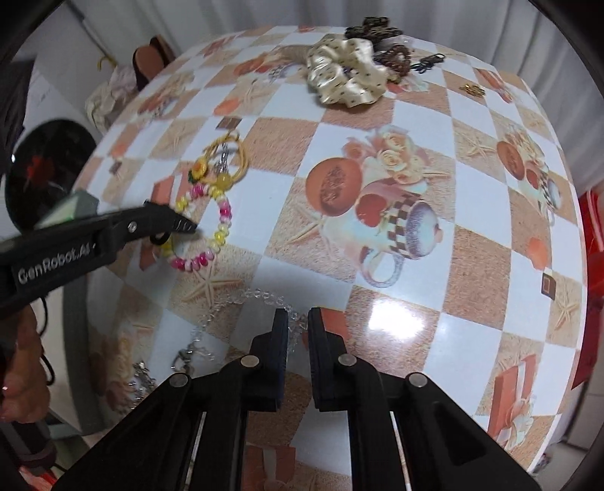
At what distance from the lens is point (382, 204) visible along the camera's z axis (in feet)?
0.514

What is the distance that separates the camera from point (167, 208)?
13.7 cm

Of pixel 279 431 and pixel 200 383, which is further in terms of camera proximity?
pixel 279 431

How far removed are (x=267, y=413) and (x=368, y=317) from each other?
0.310 ft

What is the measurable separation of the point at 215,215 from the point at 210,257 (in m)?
0.036

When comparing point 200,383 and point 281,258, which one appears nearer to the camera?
point 200,383

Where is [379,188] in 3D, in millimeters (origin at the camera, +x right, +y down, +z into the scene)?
(63, -51, 161)

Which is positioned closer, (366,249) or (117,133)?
(366,249)

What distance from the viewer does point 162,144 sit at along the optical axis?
0.221 m

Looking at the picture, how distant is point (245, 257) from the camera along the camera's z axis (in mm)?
163

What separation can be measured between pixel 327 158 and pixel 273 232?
7.5 centimetres

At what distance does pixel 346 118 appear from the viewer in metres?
0.185

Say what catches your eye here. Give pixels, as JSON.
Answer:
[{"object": "clear bead chain", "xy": [261, 295]}, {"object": "bead bracelet", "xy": [221, 230]}]

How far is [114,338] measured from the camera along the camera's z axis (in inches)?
6.45

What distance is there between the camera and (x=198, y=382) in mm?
66

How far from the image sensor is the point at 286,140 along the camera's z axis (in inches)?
7.37

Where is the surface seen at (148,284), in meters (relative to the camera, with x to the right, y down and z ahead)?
(-0.129, 0.024, 0.172)

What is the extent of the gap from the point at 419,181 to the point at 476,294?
9.6 centimetres
